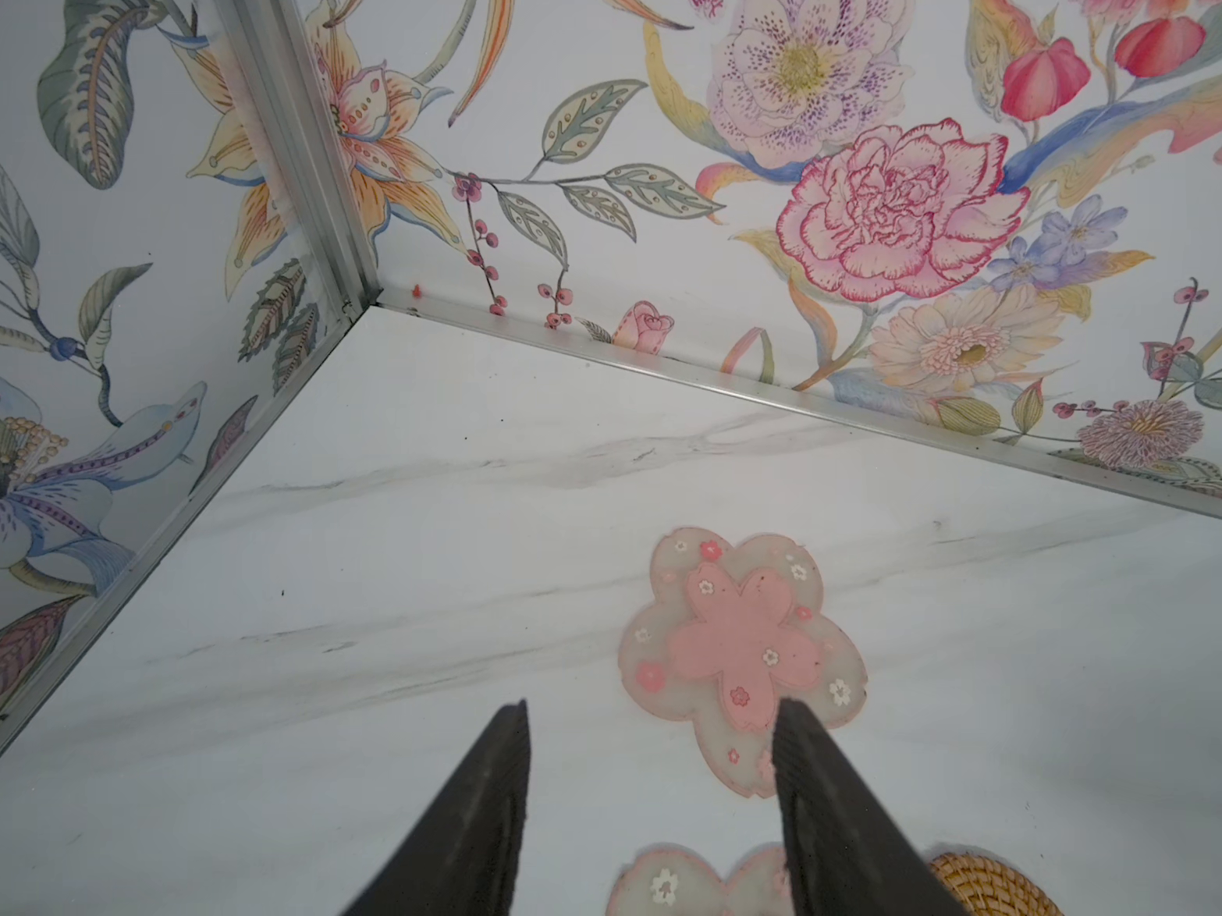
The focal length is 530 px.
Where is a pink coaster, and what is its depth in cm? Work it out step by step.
Pixel: (737, 640)
Endpoints: (667, 719), (817, 568)
Apparent size = √((817 - 667)² + (719 - 568)²) = 213 px
Physical size ≈ 14.0 cm
Distance = focal length · physical size / apparent size = 530 · 14.0 / 213 = 34.8 cm
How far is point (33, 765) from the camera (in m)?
0.250
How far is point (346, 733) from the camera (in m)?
0.276
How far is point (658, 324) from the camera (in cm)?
48.1
